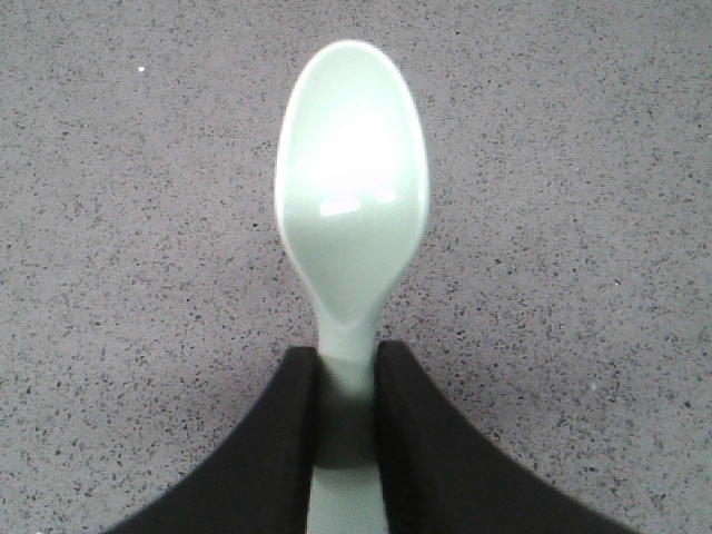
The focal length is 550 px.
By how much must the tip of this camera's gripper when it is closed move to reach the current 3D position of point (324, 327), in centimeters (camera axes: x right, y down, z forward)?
(-0.5, -1.1, 0.3)

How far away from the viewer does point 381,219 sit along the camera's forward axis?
128 mm

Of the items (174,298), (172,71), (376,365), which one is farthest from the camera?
(172,71)

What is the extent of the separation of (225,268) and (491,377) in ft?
0.542

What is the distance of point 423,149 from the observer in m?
0.134

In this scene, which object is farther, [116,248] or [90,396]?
[116,248]

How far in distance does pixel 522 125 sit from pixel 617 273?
111 millimetres

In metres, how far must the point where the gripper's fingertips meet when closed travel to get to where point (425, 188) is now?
0.049

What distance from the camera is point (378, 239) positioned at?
5.03 inches

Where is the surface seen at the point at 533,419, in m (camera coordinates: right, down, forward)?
(0.100, 0.093, 0.293)

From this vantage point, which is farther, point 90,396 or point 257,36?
point 257,36

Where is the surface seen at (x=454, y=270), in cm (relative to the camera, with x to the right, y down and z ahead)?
(6.6, 1.6, 32.6)

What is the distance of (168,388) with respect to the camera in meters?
0.306

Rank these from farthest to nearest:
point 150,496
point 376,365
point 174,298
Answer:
point 174,298 > point 150,496 > point 376,365

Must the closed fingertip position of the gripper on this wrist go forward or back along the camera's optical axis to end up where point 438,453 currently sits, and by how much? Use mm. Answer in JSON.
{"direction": "back", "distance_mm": 45}

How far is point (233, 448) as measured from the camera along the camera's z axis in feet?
0.257

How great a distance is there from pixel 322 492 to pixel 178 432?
200 mm

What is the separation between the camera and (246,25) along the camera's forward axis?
404 mm

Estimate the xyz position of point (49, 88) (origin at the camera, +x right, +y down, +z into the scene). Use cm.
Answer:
(-20.6, -10.9, 38.8)

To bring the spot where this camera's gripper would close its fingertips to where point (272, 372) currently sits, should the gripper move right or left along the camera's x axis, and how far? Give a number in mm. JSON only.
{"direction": "left", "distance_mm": 40}

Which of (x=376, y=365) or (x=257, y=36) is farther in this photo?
(x=257, y=36)

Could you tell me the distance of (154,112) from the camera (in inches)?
14.83

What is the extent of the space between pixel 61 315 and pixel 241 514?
0.997 feet

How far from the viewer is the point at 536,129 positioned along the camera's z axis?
1.183 feet

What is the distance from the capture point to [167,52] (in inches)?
15.61

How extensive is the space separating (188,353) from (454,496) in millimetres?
269

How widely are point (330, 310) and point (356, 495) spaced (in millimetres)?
39
